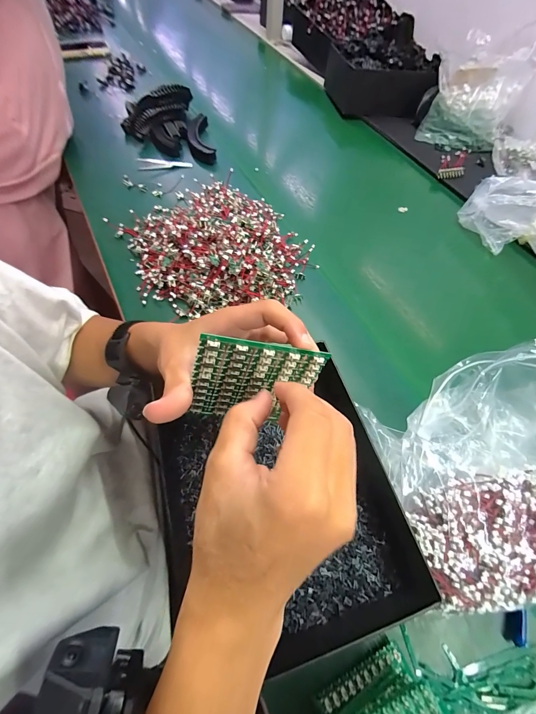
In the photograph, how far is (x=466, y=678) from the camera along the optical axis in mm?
259

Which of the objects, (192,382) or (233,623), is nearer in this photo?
(233,623)

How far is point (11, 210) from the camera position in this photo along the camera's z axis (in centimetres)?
57.2

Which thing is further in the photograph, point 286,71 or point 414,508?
point 286,71

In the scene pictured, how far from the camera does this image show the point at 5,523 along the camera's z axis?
0.782ft

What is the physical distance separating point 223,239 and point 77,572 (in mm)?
428

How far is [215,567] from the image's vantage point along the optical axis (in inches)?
5.47

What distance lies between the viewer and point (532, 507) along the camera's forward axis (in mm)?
249

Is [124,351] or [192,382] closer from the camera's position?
[192,382]

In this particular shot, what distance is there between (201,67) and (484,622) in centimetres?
195.3

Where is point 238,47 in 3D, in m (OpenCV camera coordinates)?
(-0.110, -1.163, 1.142)

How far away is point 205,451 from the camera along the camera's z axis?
308 mm

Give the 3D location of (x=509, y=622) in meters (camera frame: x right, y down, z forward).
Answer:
(0.226, 0.248, 0.284)

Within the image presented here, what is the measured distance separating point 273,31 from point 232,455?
4.854 ft

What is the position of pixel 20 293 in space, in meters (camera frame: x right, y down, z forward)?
(-0.229, -0.058, 0.281)

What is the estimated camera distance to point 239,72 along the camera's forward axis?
3.911ft

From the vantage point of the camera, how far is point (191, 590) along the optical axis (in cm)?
14.4

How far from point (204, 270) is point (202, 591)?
37.6cm

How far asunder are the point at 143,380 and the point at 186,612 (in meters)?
0.21

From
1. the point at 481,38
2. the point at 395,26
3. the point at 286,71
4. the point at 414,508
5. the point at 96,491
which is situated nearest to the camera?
the point at 414,508

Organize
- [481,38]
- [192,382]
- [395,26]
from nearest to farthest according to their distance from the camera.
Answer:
[192,382]
[481,38]
[395,26]

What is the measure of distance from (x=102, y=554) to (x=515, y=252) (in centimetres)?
78.4

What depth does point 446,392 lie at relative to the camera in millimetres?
298
